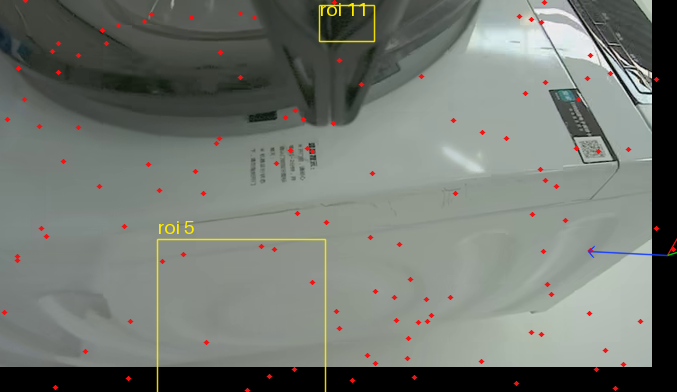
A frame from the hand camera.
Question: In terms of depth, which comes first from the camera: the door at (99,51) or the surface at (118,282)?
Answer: door at (99,51)

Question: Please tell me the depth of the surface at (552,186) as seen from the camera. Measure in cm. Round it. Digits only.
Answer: 31

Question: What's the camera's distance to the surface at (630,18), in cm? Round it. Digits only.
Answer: 37

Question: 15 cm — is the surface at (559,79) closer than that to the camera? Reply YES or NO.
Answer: NO

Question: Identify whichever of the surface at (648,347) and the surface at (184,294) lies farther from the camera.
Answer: surface at (648,347)

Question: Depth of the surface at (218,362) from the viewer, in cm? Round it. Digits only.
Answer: 83

